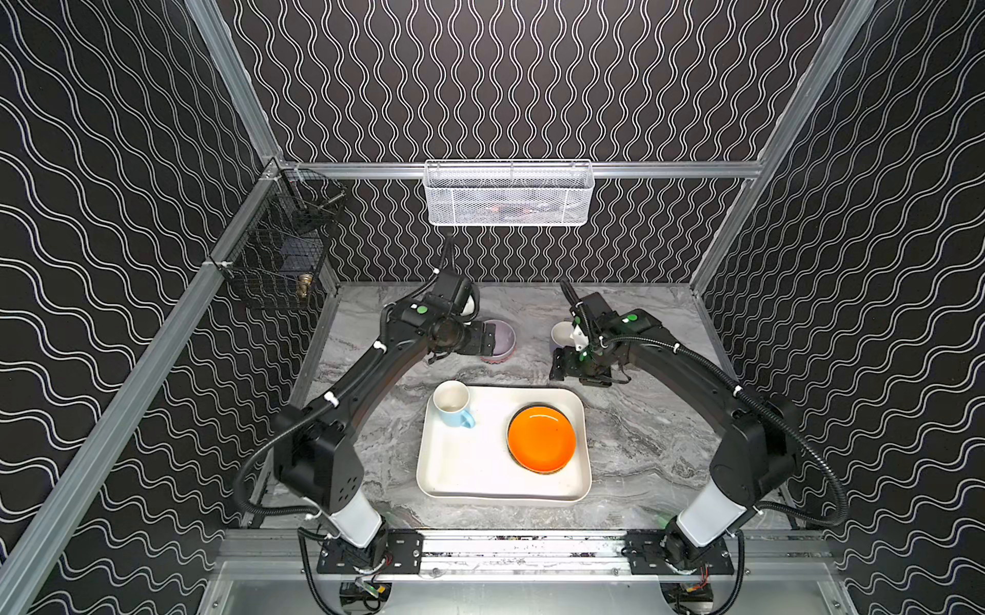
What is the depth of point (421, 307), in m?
0.587
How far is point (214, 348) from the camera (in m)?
0.746
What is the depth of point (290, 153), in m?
0.930
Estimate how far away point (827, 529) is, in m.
0.767
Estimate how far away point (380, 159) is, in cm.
96.0
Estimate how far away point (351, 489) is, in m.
0.488
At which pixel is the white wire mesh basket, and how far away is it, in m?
(508, 193), 0.617 m
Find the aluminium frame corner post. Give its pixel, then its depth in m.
(212, 30), 0.715 m
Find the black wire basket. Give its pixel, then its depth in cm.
(277, 255), 96.6 cm
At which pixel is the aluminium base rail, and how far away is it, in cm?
(453, 555), 77.0 cm
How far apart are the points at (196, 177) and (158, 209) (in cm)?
12.3
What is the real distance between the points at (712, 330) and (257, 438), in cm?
127.5
